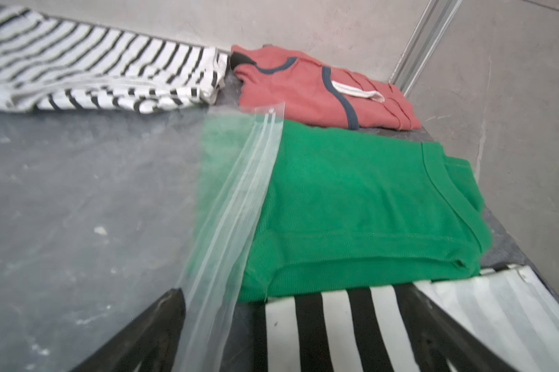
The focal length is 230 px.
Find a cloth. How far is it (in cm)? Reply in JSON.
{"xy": [281, 76], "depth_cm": 33.0}
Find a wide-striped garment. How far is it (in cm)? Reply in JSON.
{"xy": [58, 64], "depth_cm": 25.0}
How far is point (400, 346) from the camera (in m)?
0.148
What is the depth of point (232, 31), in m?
0.412
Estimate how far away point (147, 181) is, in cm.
18.4
